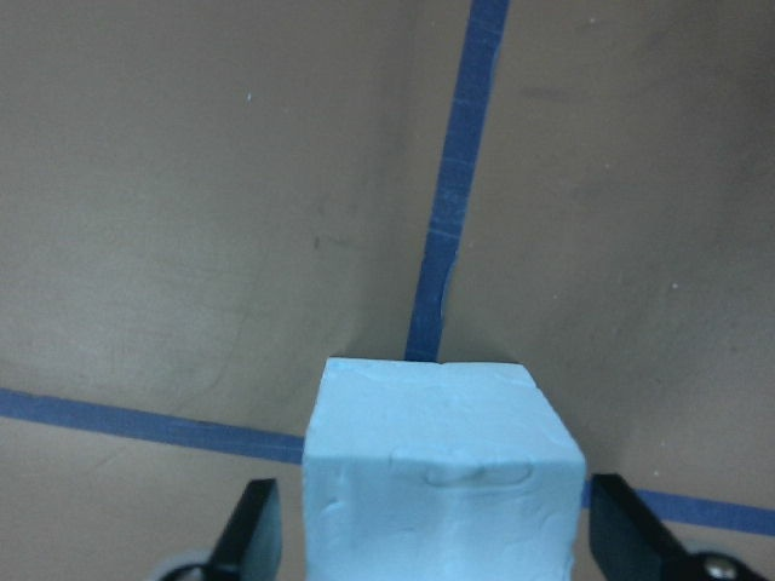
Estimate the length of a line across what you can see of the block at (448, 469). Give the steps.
Actual size ≈ 5.9 cm
Edge pixels: (303, 469), (584, 469)
Apparent size = 584 - 303 = 281 px
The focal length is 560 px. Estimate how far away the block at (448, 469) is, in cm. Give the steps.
Distance from the camera = focal length · actual size / apparent size = 560 · 5.9 / 281 = 11.8 cm
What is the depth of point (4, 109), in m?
0.16
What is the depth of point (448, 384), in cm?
15.7
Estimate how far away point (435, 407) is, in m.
0.14
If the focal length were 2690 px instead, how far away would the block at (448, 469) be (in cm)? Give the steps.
Distance from the camera = focal length · actual size / apparent size = 2690 · 5.9 / 281 = 56.5 cm
